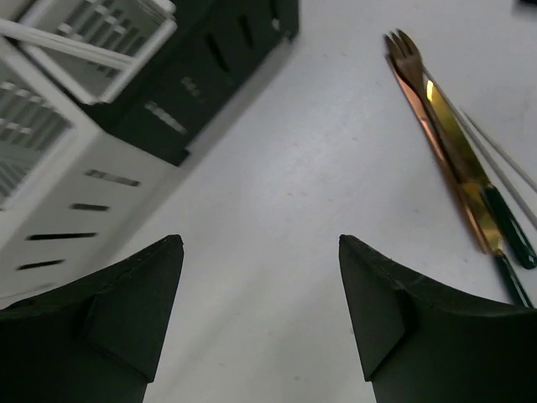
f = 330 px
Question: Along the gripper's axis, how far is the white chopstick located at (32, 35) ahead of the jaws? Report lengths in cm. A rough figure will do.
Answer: Around 14 cm.

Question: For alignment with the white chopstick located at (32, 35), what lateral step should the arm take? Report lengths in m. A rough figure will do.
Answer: Left: 0.15 m.

